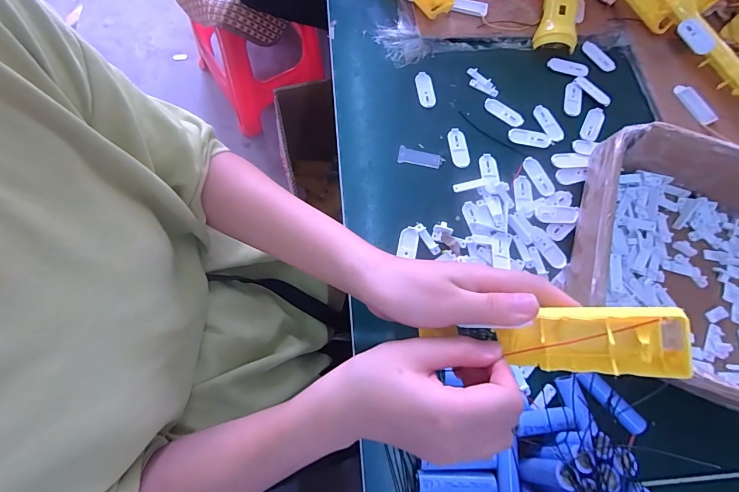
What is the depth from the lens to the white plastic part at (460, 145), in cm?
44.4
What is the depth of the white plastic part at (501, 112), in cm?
46.4
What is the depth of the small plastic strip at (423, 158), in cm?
43.8
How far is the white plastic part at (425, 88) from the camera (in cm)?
47.2
